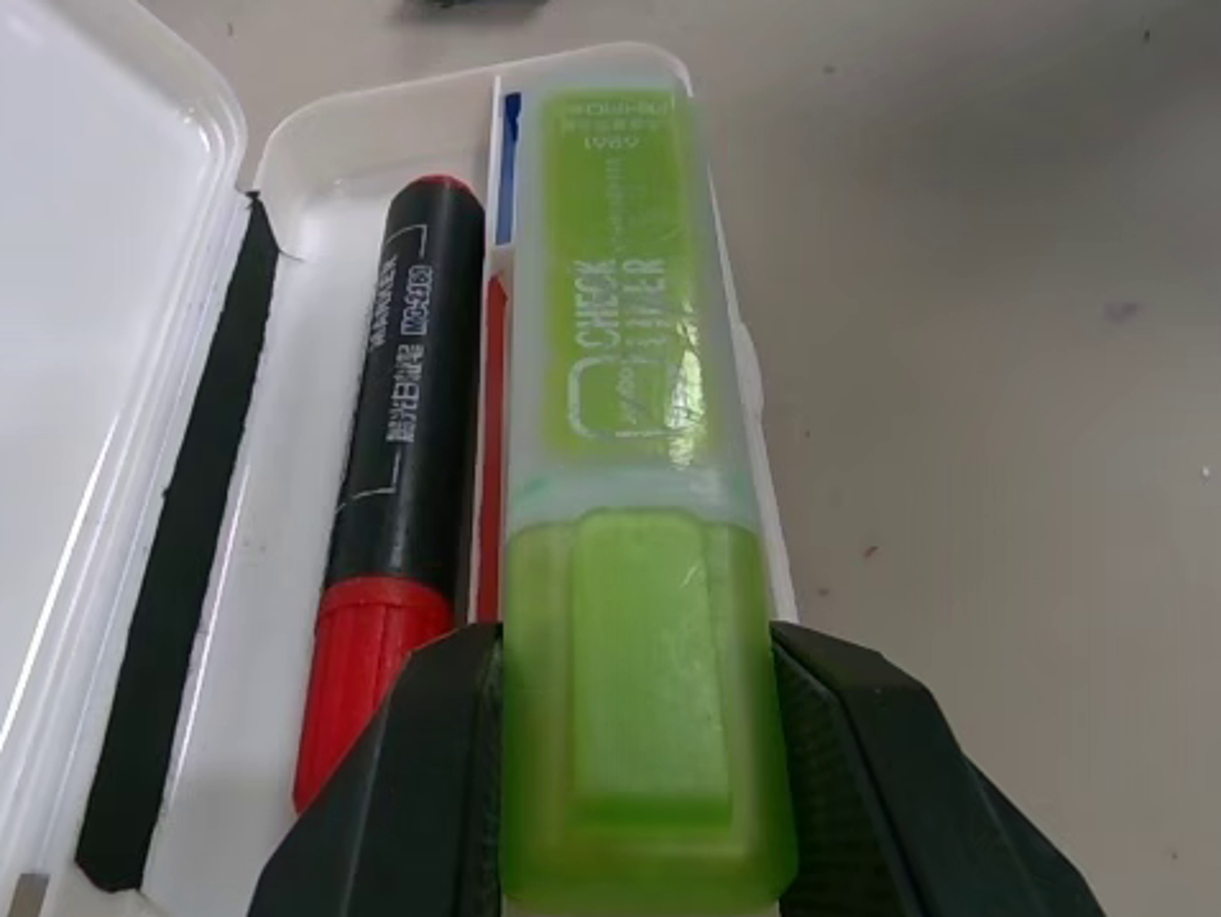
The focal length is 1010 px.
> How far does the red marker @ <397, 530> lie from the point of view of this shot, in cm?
12 cm
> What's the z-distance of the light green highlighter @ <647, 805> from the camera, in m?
0.08 m
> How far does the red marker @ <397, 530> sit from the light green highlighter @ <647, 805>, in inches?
2 in
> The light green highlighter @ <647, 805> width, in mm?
26 mm
